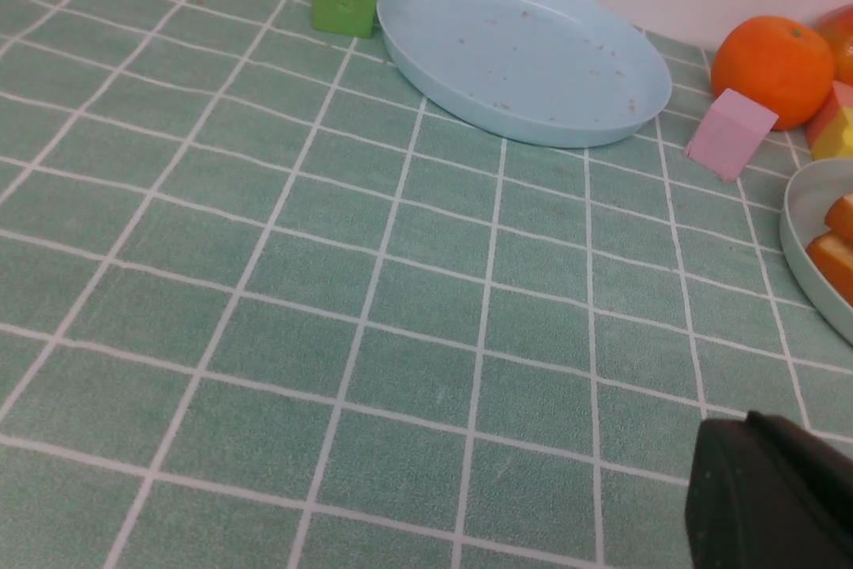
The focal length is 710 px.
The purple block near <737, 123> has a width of 0.035 metres.
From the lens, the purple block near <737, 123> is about 0.409 metres away.
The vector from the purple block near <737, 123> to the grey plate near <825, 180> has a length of 0.069 metres.
